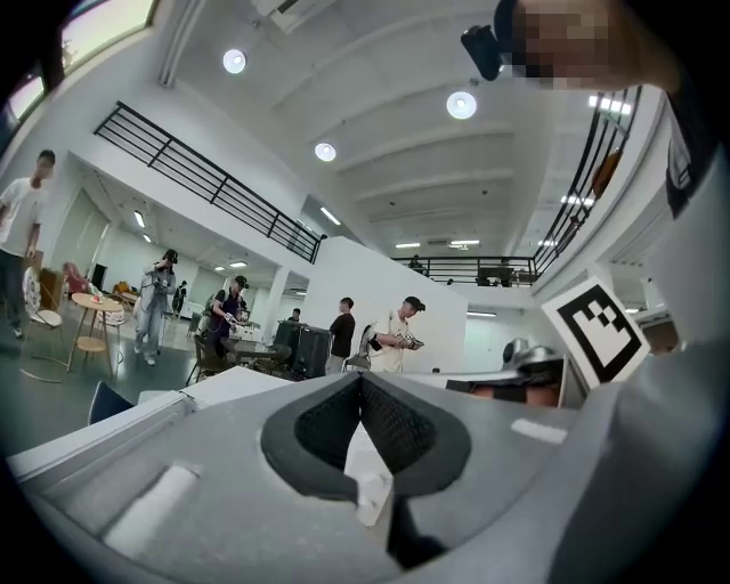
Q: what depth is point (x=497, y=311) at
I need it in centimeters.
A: 434.4 cm
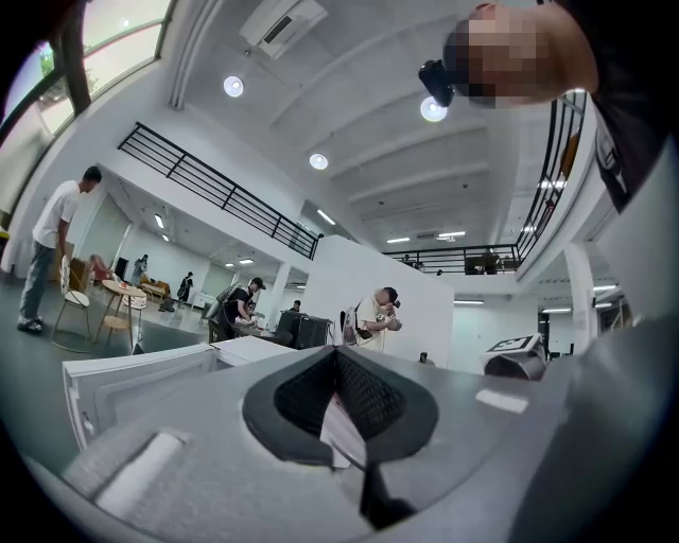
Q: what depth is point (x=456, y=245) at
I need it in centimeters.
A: 640.4 cm
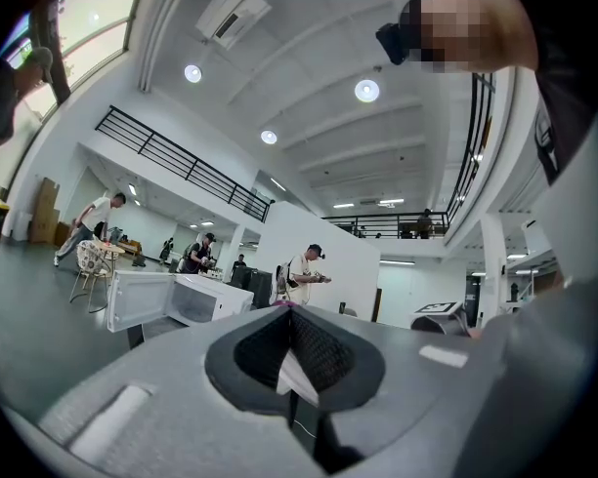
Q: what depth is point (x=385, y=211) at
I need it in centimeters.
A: 700.9 cm
